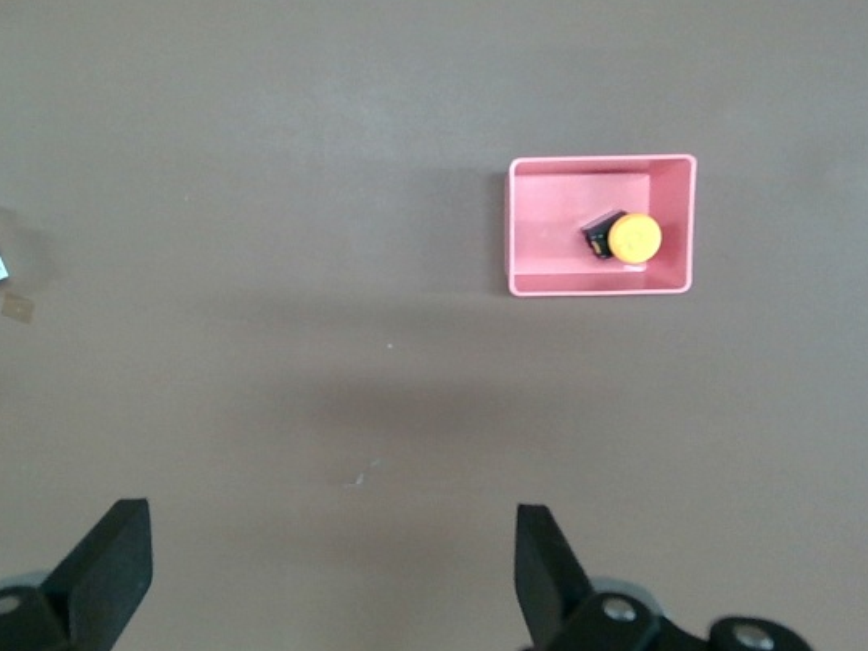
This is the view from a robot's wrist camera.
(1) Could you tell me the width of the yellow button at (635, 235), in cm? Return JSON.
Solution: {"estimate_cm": 4.1}
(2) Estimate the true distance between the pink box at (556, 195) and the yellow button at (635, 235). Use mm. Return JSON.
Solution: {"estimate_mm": 96}
